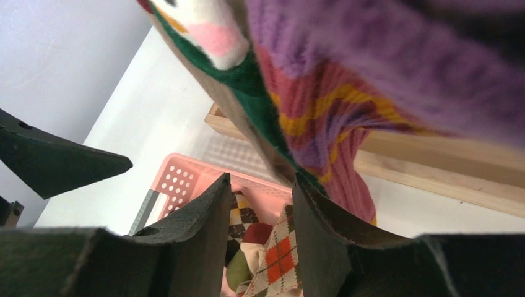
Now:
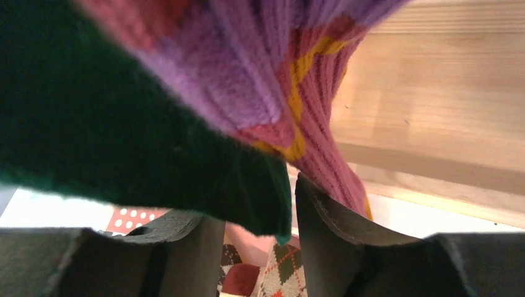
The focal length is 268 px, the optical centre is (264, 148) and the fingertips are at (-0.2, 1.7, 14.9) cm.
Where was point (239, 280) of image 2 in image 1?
[257, 233]
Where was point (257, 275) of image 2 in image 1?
[270, 230]
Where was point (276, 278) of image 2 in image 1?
[285, 228]
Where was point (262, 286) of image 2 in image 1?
[275, 232]
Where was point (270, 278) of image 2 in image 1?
[280, 228]
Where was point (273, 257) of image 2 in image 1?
[284, 214]
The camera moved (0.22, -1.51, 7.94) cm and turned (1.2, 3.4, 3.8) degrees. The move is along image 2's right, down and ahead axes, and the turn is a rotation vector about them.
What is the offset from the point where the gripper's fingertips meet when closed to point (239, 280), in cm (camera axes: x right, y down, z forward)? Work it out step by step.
Same point in image 1: (257, 233)
Lens distortion: small
Corrected for the turn = (257, 233) rotated by (-1.2, -3.4, -3.8) degrees = (247, 240)
Disparity in y = 240 - 280 = -40 px
Pixels from centre = 240 - 148 = 92 px
Depth = (focal length * move down - pixels from centre * move ahead) / disparity = (268 * (-1.51) - 92 * 7.94) / (-40) = (-404.68 - 730.48) / (-40) = -1135.16 / (-40) = 28.4 cm
Right of the camera ≈ -2.7 cm
Down from the camera ≈ 14.2 cm
Offset = (right, down, depth) - fingertips = (-2.7, 14.2, 28.4) - (-0.2, 1.7, 14.9) = (-2.5, 12.5, 13.5) cm
Would closing now pinch that exact spot? no
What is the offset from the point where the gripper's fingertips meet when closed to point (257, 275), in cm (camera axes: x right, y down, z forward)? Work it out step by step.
Same point in image 1: (270, 230)
Lens distortion: small
Corrected for the turn = (270, 230) rotated by (-1.2, -3.4, -3.8) degrees = (260, 236)
Disparity in y = 236 - 275 = -39 px
Pixels from centre = 236 - 148 = 88 px
Depth = (focal length * move down - pixels from centre * move ahead) / disparity = (268 * (-1.51) - 88 * 7.94) / (-39) = (-404.68 - 698.72) / (-39) = -1103.4 / (-39) = 28.3 cm
Right of the camera = (x - centre x) * depth / focal length = (257 - 264) * 28.3 / 268 = -0.7 cm
Down from the camera = (y - centre y) * depth / focal length = (275 - 148) * 28.3 / 268 = 13.4 cm
Offset = (right, down, depth) - fingertips = (-0.7, 13.4, 28.3) - (-0.2, 1.7, 14.9) = (-0.5, 11.7, 13.4) cm
Would closing now pinch that exact spot? no
